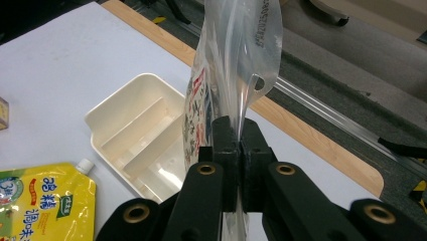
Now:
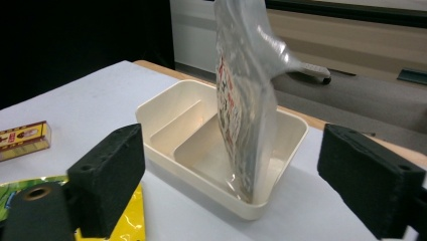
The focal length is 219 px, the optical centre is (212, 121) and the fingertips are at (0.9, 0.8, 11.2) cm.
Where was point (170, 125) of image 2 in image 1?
[124, 131]
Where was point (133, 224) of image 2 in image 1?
[79, 233]
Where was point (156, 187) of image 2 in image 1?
[109, 184]
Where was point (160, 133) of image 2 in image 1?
[112, 141]
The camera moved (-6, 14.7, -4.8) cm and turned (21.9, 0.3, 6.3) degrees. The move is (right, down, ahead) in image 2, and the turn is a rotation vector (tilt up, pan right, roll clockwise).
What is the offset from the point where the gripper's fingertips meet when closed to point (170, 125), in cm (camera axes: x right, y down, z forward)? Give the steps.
Match in image 1: (124, 131)
Lens distortion: small
Without the rotation = (124, 131) rotated by (-21.9, -0.3, -6.3) degrees = (120, 232)
Parallax in y = 232 - 125 = 107 px
Pixels from centre = 232 - 121 = 111 px
Depth = (focal length · move down - pixels from centre · move ahead) / parallax = (219 · 14.7 - 111 · (-4.8)) / 107 = (3219.3 - (-532.8)) / 107 = 3752.1 / 107 = 35.1 cm
Right of the camera = (x - centre x) · depth / focal length = (170 - 212) · 35.1 / 219 = -6.7 cm
Down from the camera = (y - centre y) · depth / focal length = (125 - 121) · 35.1 / 219 = 0.6 cm
From the fingertips = (right, down, depth) - fingertips = (-6.7, 0.6, 35.1) - (0.9, 0.8, 11.2) = (-7.6, -0.2, 23.9) cm
Between the fingers? no
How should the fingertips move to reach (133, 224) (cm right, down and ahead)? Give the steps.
Match in image 1: (79, 233)
Lens distortion: small
Without the rotation = (79, 233) rotated by (-21.9, -0.3, -6.3) degrees = (50, 397)
Parallax in y = 397 - 224 = 173 px
Pixels from centre = 397 - 121 = 276 px
Depth = (focal length · move down - pixels from centre · move ahead) / parallax = (219 · 14.7 - 276 · (-4.8)) / 173 = (3219.3 - (-1324.8)) / 173 = 4544.1 / 173 = 26.3 cm
Right of the camera ≈ -9.5 cm
Down from the camera ≈ 12.5 cm
From the fingertips = (right, down, depth) - fingertips = (-9.5, 12.5, 26.3) - (0.9, 0.8, 11.2) = (-10.4, 11.7, 15.1) cm
Between the fingers? no
